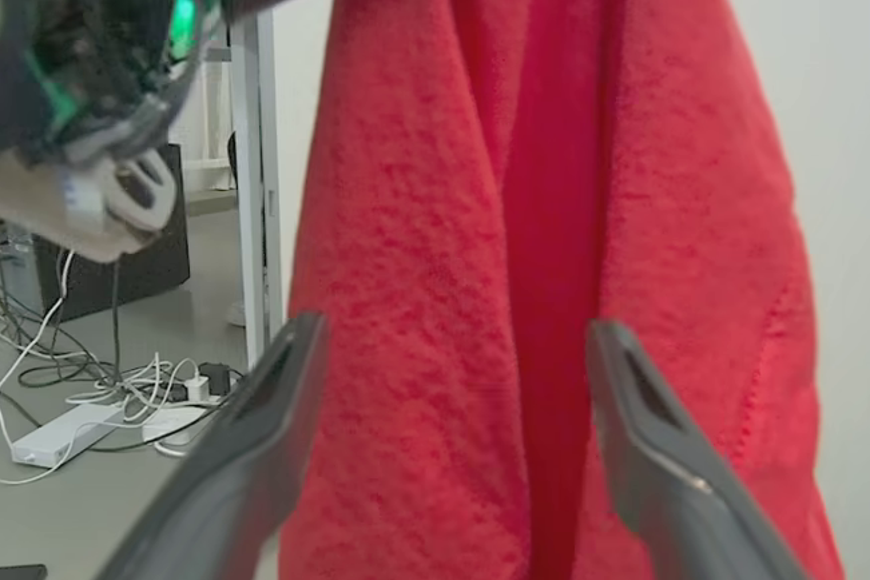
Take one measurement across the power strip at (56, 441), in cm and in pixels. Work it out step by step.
Physical size ≈ 21.4 cm
Endpoints: (17, 464), (120, 405)
Apparent size = √((120 - 17)² + (464 - 405)²) = 119 px
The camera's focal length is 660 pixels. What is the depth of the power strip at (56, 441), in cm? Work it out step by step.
Depth = focal length · physical size / apparent size = 660 · 21.4 / 119 = 118.7 cm
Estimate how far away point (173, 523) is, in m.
0.068
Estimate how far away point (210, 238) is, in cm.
283.6
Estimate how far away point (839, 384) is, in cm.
60.1
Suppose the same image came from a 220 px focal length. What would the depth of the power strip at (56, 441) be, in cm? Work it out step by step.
Depth = focal length · physical size / apparent size = 220 · 21.4 / 119 = 39.6 cm
